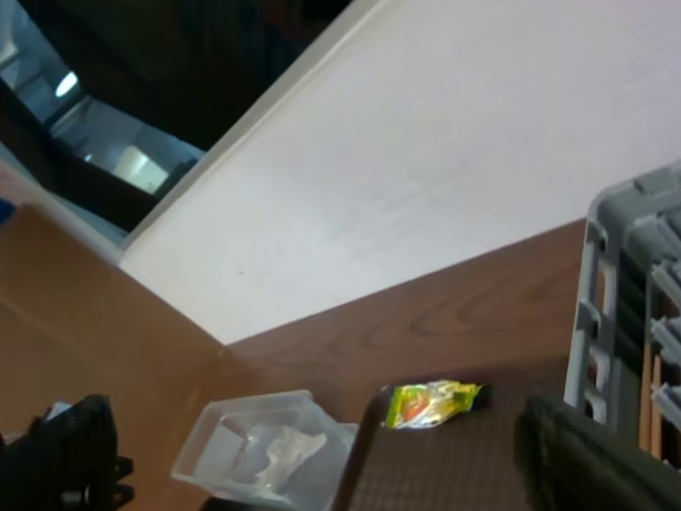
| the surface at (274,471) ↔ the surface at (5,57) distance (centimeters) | 94 |
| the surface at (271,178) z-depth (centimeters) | 79 |
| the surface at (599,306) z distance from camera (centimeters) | 46 |
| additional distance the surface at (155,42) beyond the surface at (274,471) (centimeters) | 52 |
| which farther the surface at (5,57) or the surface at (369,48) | surface at (5,57) |
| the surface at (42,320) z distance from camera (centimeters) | 107 |
